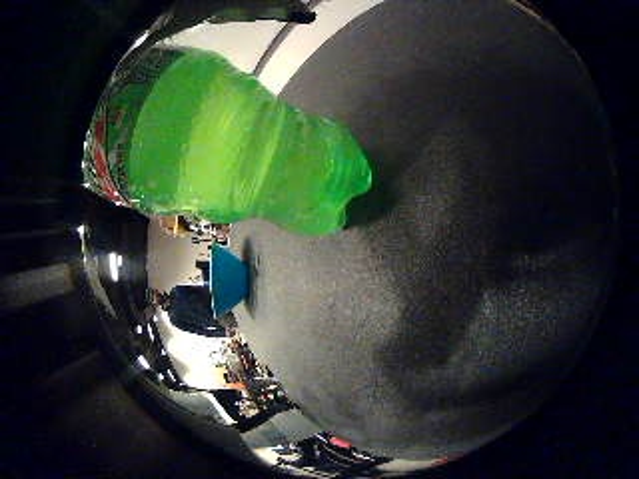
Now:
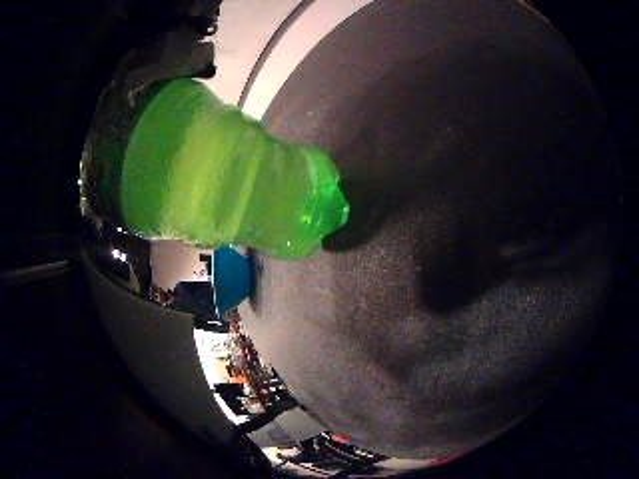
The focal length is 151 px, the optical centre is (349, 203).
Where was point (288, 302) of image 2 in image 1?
[287, 300]
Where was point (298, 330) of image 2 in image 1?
[297, 327]
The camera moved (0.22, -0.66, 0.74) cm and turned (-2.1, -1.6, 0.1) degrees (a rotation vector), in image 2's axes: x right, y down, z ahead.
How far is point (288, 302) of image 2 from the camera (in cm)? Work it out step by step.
In image 1: (287, 300)
Lens distortion: too large to triangulate
Depth by eye ~ 13.9 cm
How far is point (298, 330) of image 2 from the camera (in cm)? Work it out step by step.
In image 1: (297, 327)
Lens distortion: too large to triangulate
Depth by eye ~ 11.9 cm
